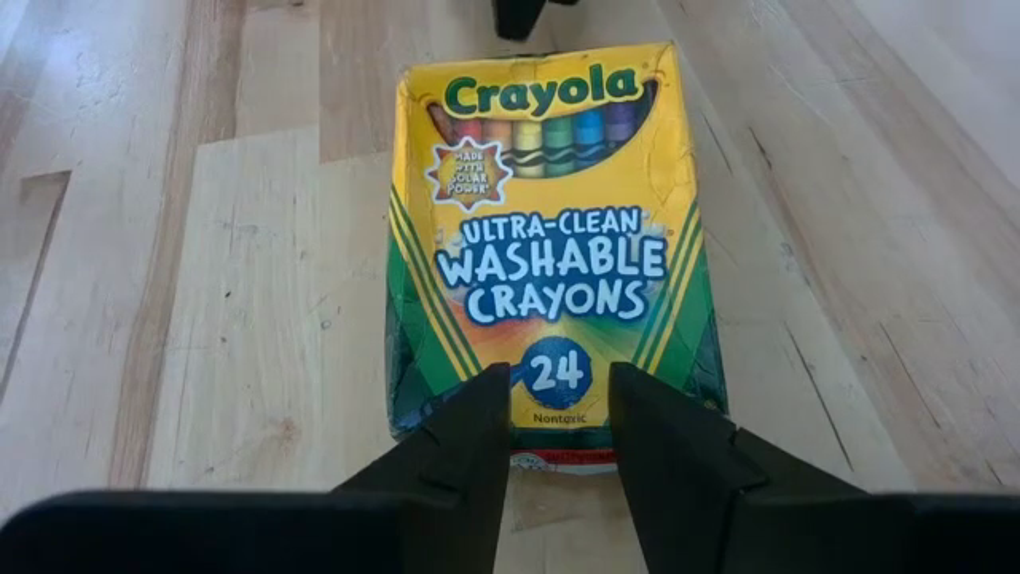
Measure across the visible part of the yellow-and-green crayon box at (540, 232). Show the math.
Physical span ≈ 10.3 cm
Endpoints: (524, 57), (563, 468)
Span in pixels = √((563 - 524)² + (468 - 57)²) = 413 px
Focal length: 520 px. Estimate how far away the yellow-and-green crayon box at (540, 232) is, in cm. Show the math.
Distance = focal length · physical span / span in pixels = 520 · 10.3 / 413 = 13.0 cm
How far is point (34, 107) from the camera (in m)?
0.196
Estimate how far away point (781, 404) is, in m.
0.126
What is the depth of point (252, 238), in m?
0.160
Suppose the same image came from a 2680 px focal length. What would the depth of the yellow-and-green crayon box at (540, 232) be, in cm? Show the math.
Distance = focal length · physical span / span in pixels = 2680 · 10.3 / 413 = 66.8 cm
